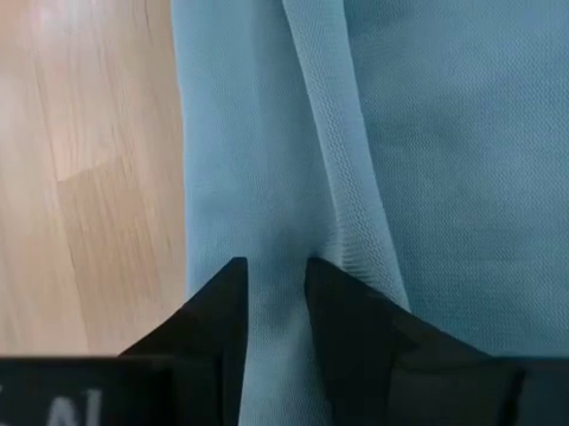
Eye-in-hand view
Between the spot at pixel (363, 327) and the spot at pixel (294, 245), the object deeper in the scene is the spot at pixel (294, 245).
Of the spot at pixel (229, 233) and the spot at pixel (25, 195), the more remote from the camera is the spot at pixel (25, 195).
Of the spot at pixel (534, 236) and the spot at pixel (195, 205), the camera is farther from the spot at pixel (195, 205).
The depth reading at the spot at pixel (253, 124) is 4.8 inches.
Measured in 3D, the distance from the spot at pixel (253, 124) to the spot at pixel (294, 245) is 1.6 inches.
